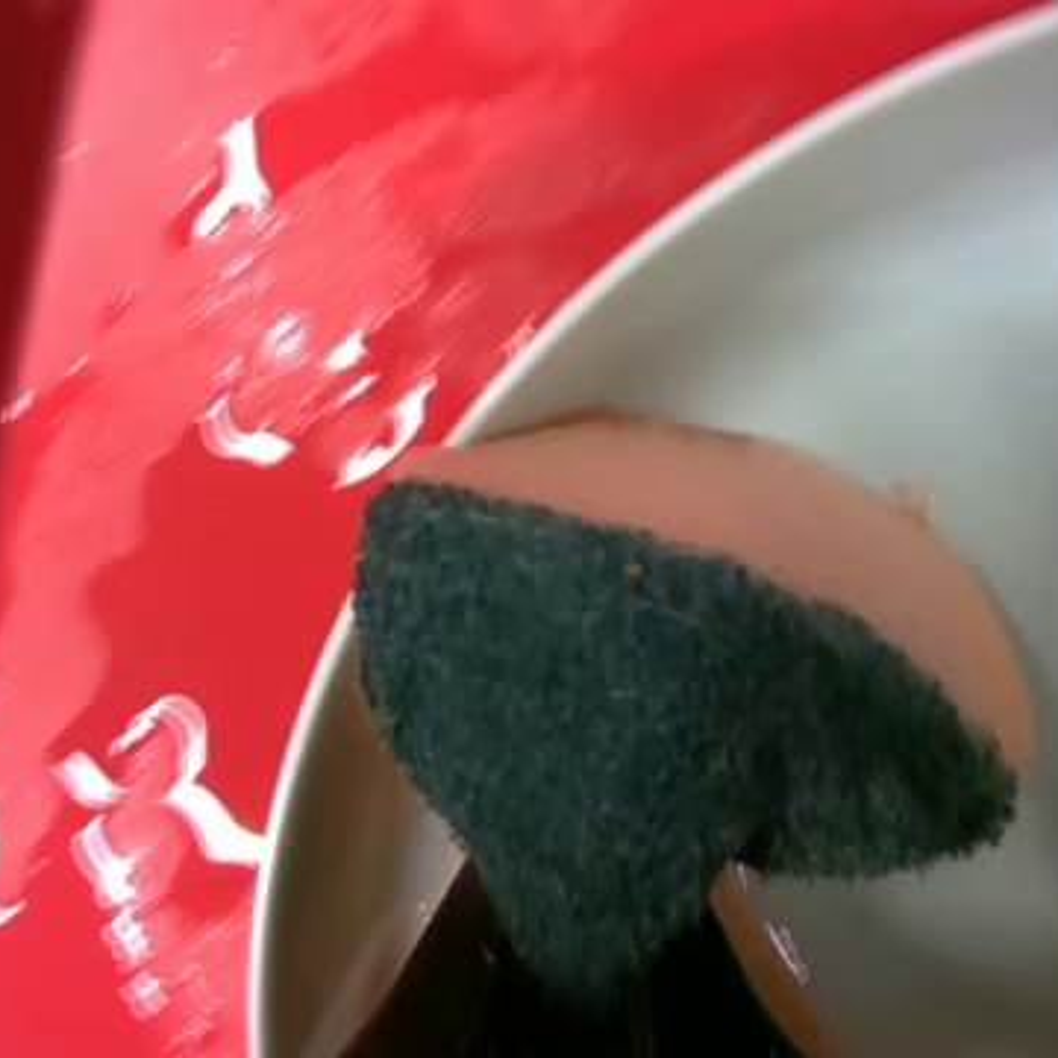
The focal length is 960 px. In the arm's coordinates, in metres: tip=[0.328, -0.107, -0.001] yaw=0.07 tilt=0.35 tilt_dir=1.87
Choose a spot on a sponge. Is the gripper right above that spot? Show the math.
Sponge: pixel (689, 671)
Where the gripper would land: (575, 869)
Offset right in the image ≈ 0.010 m
Offset up in the image ≈ 0.027 m
Image right, in the arm's axes = (cos(yaw), sin(yaw)) = (cos(0.07), sin(0.07)) = (0.998, 0.070)
Image up, in the arm's axes = (-sin(yaw), cos(yaw)) = (-0.070, 0.998)
Move = offset right × image right + offset up × image up = 0.010 × (0.998, 0.070) + 0.027 × (-0.070, 0.998) = (0.008, 0.028) m
Target = tip + move = (0.328, -0.107) + (0.008, 0.028) = (0.336, -0.079) m
Distance to move = √(0.008² + 0.028²) = 0.029 m
Lined up (within 0.02 m)? 0.029 ≥ 0.02, so no
